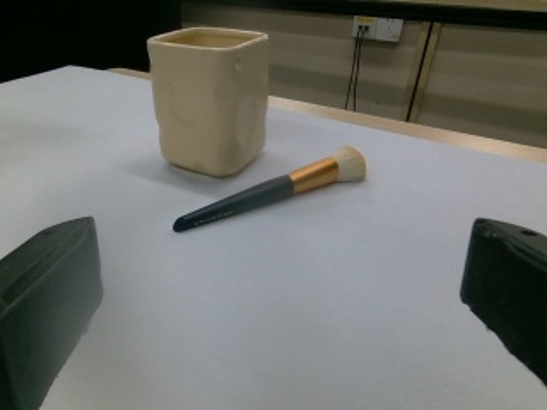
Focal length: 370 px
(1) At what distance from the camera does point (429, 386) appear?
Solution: 6.9 in
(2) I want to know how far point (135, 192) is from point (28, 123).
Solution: 8.8 in
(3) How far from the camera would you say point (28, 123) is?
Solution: 16.3 in
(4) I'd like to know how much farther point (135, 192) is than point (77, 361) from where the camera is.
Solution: 5.0 in
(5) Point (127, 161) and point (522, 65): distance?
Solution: 54.7 in
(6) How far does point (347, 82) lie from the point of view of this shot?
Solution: 59.4 in
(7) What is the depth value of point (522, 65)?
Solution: 49.9 in
